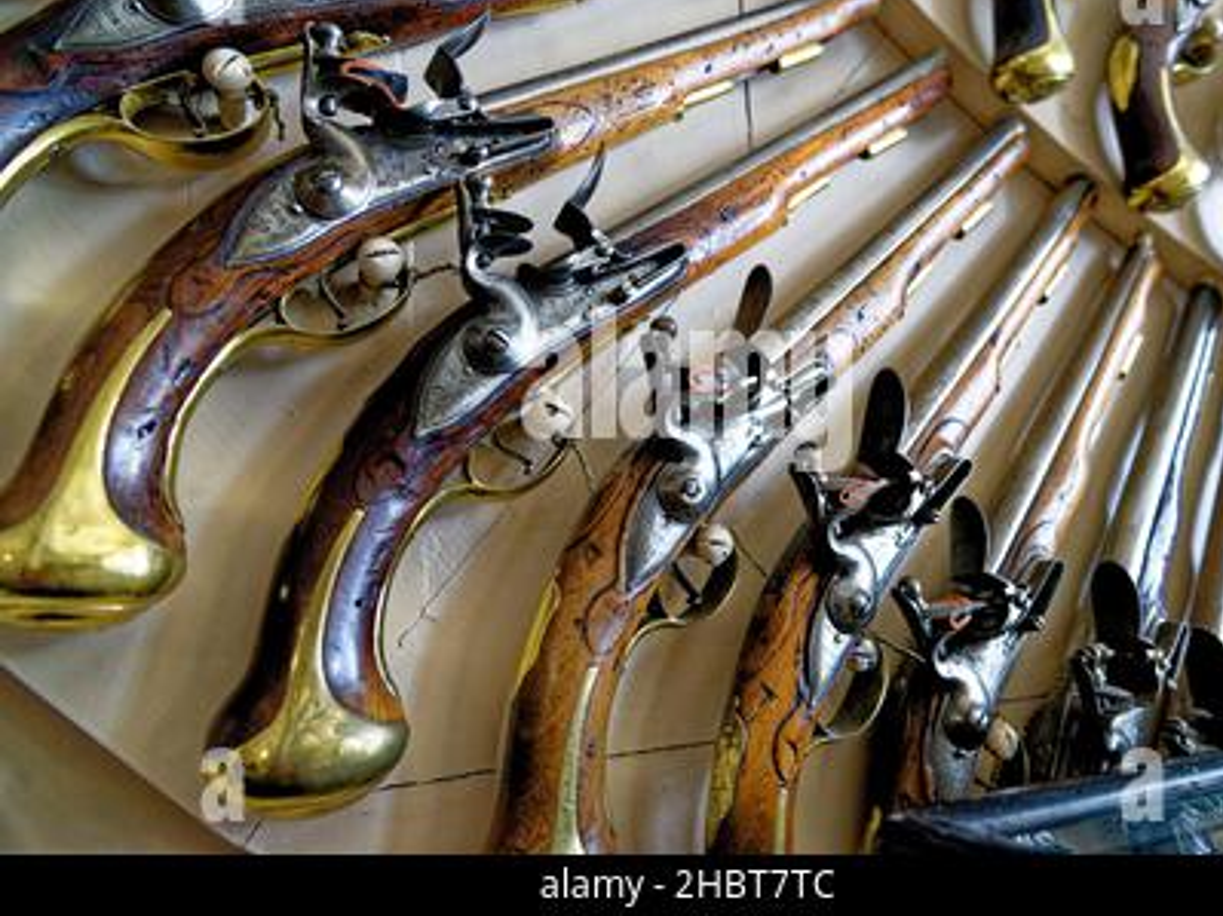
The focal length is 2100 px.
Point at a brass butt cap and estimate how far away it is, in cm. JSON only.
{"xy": [1034, 75], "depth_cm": 131.3}
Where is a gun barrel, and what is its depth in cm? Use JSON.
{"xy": [1166, 458], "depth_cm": 136.8}
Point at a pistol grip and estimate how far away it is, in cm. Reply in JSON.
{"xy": [320, 672], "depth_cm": 90.0}
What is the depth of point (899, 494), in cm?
103.6
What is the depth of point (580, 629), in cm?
97.5
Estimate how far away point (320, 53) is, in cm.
94.5
